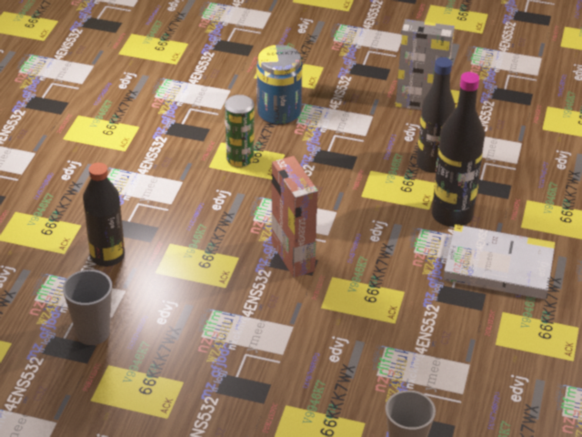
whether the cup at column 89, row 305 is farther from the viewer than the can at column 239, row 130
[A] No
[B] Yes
[A] No
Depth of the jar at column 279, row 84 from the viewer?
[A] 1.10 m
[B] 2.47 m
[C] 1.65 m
[B] 2.47 m
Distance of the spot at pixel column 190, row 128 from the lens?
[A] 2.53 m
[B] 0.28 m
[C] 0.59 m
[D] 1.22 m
[A] 2.53 m
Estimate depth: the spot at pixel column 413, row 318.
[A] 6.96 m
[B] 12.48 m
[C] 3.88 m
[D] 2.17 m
[D] 2.17 m
